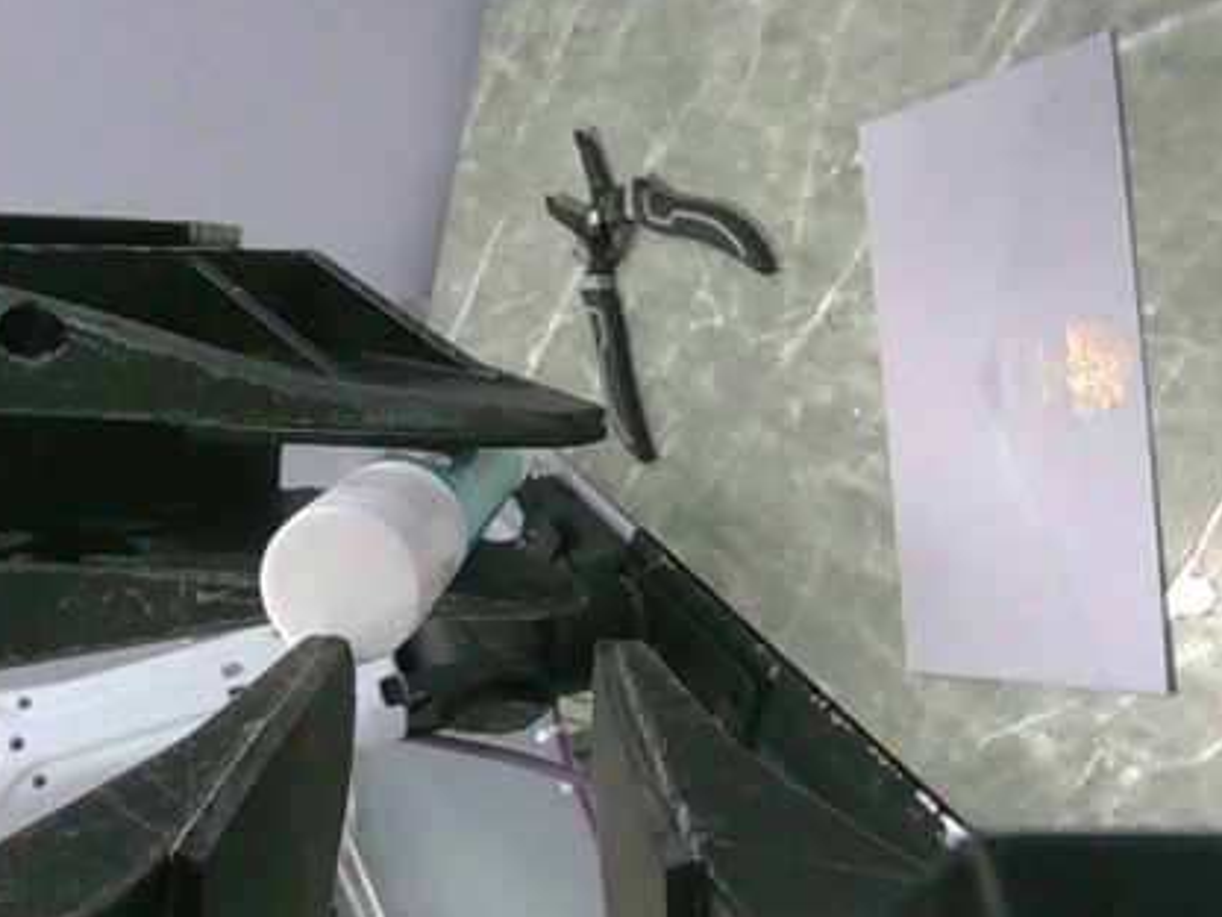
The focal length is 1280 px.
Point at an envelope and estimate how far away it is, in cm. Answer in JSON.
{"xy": [1000, 210], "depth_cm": 45.7}
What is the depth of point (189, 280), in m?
0.214
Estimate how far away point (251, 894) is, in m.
0.095
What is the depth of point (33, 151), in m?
0.673
